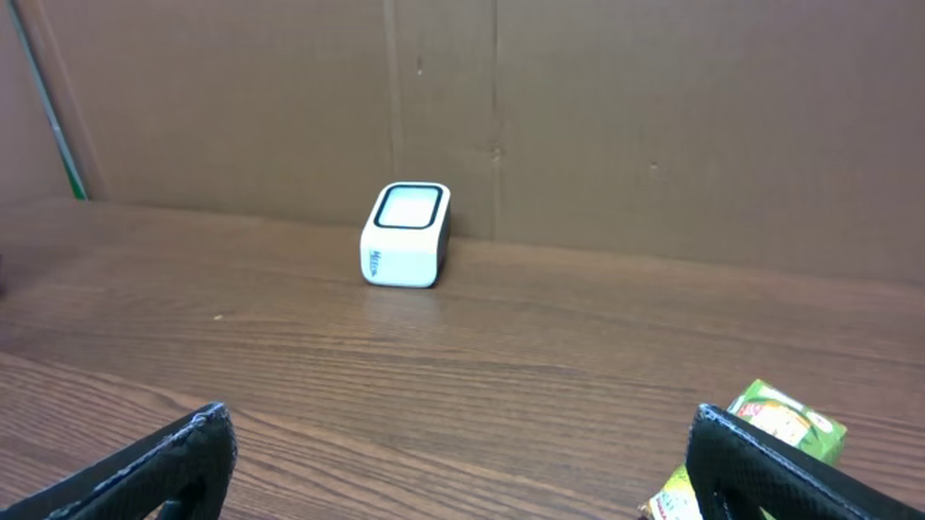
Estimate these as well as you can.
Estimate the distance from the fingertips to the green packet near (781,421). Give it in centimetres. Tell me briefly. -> Something like 27.2 cm.
